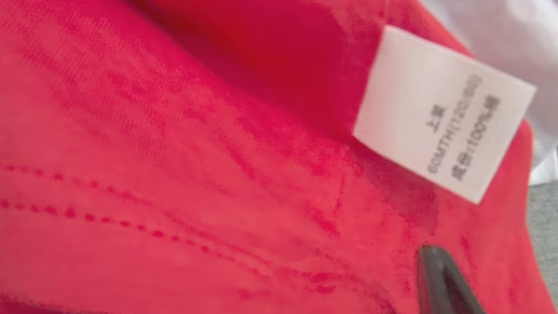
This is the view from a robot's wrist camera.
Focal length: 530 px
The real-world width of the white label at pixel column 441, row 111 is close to 31 millimeters.
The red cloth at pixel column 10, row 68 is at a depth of 81 millimeters.
